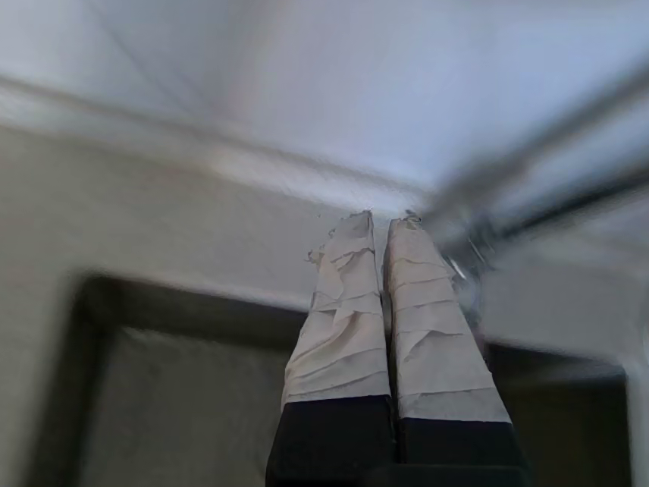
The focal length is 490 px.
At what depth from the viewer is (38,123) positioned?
0.337m

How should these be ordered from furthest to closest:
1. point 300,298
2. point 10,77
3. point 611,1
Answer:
point 300,298, point 10,77, point 611,1

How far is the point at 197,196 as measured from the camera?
0.380 m

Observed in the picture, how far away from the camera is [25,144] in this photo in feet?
1.133

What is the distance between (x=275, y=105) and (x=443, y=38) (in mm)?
109

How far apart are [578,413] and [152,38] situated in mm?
523

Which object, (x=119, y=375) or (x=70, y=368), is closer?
(x=70, y=368)

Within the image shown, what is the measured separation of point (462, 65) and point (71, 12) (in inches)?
8.41

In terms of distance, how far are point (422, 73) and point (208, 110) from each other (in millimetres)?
136

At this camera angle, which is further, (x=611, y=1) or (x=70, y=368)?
(x=70, y=368)

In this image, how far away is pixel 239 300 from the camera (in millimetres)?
369

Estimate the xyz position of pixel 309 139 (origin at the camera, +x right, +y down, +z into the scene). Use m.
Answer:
(-0.010, -0.073, 0.348)

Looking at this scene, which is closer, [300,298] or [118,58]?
[118,58]

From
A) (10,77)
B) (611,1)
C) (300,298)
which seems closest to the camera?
(611,1)

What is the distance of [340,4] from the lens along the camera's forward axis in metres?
0.249

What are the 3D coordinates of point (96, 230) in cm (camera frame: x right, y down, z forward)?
(-16.0, -0.9, 34.7)

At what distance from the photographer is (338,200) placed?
0.407m

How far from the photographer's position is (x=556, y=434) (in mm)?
515

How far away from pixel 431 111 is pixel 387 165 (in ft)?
0.211

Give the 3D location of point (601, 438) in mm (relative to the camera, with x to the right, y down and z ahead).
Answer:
(277, 195, 483)

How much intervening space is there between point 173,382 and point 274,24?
402 mm

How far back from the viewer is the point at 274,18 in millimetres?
257

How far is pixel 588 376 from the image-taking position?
50.3 cm
